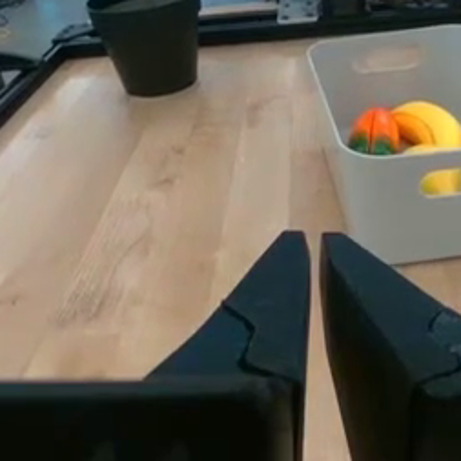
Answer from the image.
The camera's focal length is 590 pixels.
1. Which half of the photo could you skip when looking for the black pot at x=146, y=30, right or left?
right
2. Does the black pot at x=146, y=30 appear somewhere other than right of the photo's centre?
yes
